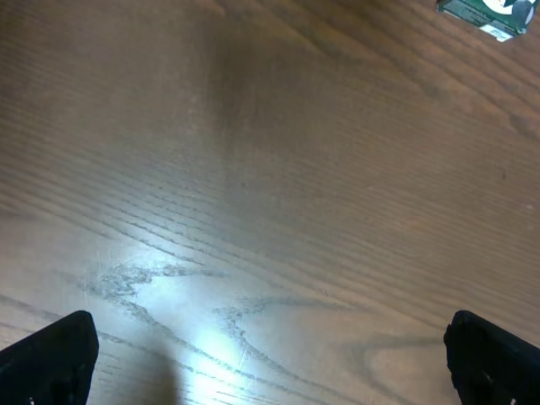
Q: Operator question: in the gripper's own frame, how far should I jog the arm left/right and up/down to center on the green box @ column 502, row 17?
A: 16.7 centimeters right / 7.8 centimeters up
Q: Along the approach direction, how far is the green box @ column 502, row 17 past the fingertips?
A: 22.0 centimeters
